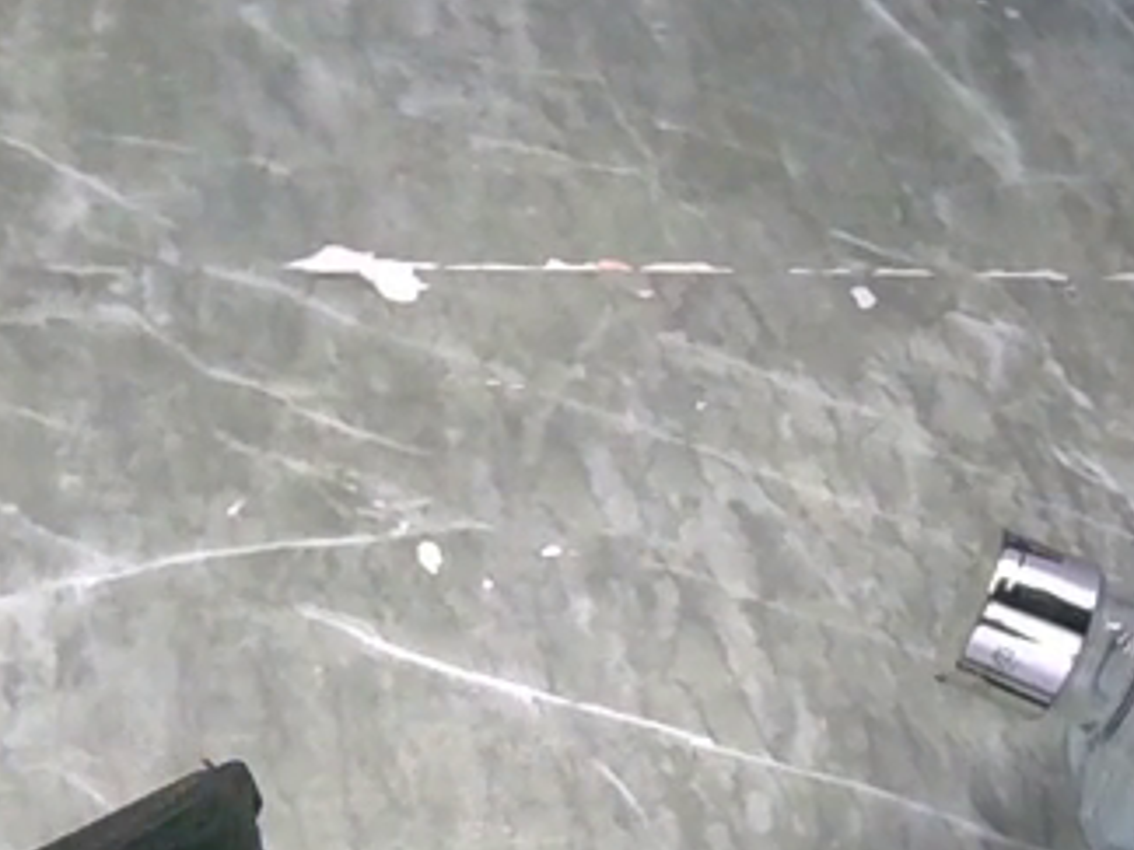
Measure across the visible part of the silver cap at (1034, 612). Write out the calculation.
Physical size ≈ 2.8 cm
Endpoints: (1001, 688), (1059, 557)
Apparent size = √((1059 - 1001)² + (688 - 557)²) = 143 px
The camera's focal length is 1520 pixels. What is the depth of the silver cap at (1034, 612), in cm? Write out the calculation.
Distance from the camera = focal length × physical size / apparent size = 1520 × 2.8 / 143 = 29.8 cm
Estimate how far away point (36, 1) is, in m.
0.41
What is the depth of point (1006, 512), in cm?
40.0
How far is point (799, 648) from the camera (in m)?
0.37
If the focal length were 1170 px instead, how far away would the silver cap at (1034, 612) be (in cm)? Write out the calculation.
Distance from the camera = focal length × physical size / apparent size = 1170 × 2.8 / 143 = 22.9 cm
